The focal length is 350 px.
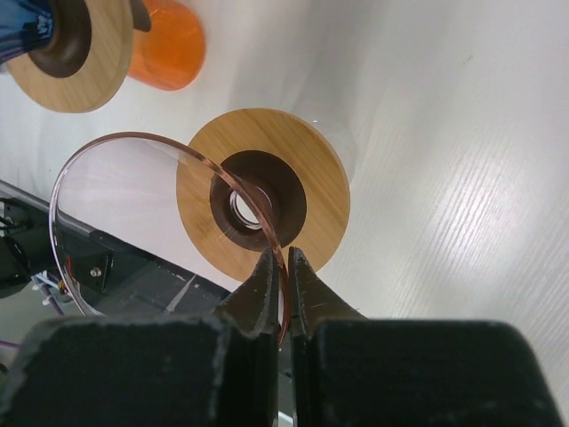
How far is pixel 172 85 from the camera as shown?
1.185 feet

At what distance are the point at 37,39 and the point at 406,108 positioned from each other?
0.953ft

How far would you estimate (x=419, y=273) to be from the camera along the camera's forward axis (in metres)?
0.351

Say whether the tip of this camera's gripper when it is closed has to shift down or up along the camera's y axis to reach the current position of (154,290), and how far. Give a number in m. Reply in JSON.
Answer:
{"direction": "down", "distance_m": 0.023}

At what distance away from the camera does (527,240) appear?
12.21 inches

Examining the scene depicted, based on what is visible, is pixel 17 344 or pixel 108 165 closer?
pixel 108 165

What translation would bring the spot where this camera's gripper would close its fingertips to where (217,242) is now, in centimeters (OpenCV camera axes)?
(-4.3, 0.0, 6.8)

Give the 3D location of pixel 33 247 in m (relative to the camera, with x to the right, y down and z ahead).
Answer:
(-0.326, 0.041, 0.439)

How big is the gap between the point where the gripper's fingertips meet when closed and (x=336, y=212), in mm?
78

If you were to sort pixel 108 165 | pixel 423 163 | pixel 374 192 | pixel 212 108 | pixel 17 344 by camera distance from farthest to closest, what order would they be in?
pixel 17 344, pixel 212 108, pixel 374 192, pixel 423 163, pixel 108 165

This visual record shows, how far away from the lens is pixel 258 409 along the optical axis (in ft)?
0.197

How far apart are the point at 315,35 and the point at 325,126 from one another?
0.278 feet

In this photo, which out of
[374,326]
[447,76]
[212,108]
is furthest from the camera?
[212,108]

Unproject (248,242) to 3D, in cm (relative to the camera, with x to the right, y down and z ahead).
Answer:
(-2.5, 1.7, 22.2)

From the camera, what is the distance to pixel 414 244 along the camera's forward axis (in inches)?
13.57

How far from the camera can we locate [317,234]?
224 millimetres

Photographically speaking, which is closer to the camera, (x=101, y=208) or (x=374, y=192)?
(x=101, y=208)

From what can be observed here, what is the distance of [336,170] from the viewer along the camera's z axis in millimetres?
212

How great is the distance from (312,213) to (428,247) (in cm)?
17.4

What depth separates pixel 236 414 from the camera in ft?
0.139

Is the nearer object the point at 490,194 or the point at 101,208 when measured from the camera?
the point at 101,208

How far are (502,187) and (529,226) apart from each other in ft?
0.140

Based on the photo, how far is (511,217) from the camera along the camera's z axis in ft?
1.017

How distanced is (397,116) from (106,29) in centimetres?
24.3

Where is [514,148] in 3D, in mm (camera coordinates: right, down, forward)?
(194, -58, 295)

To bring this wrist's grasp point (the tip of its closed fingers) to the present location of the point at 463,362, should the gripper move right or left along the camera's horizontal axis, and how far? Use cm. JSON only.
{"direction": "right", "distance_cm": 1.7}

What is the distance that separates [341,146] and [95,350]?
329 millimetres
